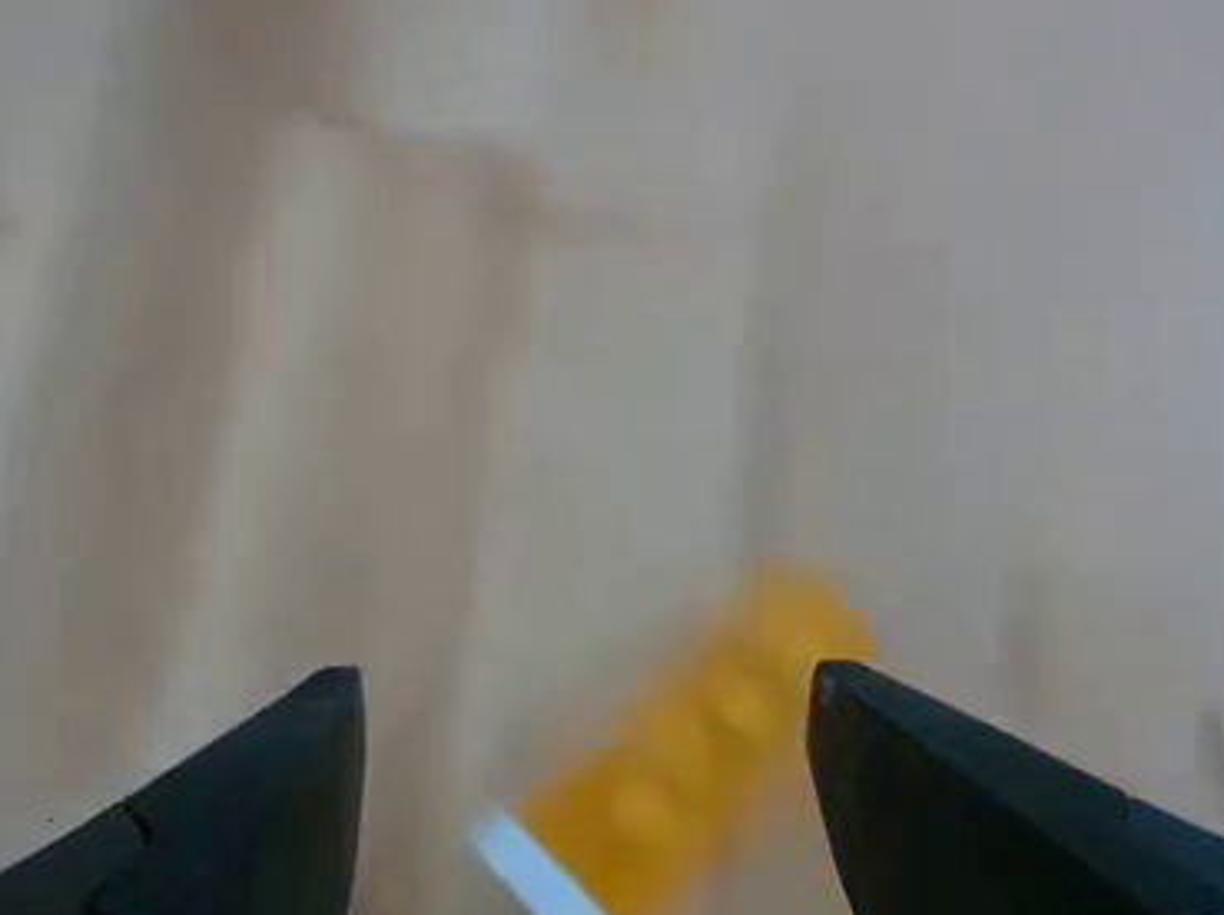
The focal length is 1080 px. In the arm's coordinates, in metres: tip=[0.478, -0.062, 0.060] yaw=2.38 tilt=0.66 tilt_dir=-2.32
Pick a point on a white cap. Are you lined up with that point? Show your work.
White cap: at (539, 886)
Spot straight below the gripper: (558, 768)
Error right in the image ≈ -0.003 m
Error up in the image ≈ -0.017 m
Image right, in the arm's axes = (cos(yaw), sin(yaw)) = (cos(2.38), sin(2.38)) = (-0.724, 0.690)
Image up, in the arm's axes = (-sin(yaw), cos(yaw)) = (-0.690, -0.724)
Move = error right × image right + error up × image up = -0.003 × (-0.724, 0.690) + (-0.017) × (-0.690, -0.724) = (0.014, 0.010) m
Target = tip + move = (0.478, -0.062) + (0.014, 0.010) = (0.492, -0.052) m
Length of the move = √(0.014² + 0.010²) = 0.017 m
Lined up (within 0.02 m)? 0.017 < 0.02, so yes
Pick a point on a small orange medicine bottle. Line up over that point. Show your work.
Small orange medicine bottle: at (694, 764)
Spot straight below the gripper: (558, 768)
Error right in the image ≈ 0.021 m
Error up in the image ≈ 0.001 m
Image right, in the arm's axes = (cos(yaw), sin(yaw)) = (cos(2.38), sin(2.38)) = (-0.724, 0.690)
Image up, in the arm's axes = (-sin(yaw), cos(yaw)) = (-0.690, -0.724)
Move = error right × image right + error up × image up = 0.021 × (-0.724, 0.690) + 0.001 × (-0.690, -0.724) = (-0.016, 0.014) m
Target = tip + move = (0.478, -0.062) + (-0.016, 0.014) = (0.462, -0.048) m
Length of the move = √((-0.016)² + 0.014²) = 0.021 m
Lined up before the move (within 0.02 m)? 0.021 ≥ 0.02, so no
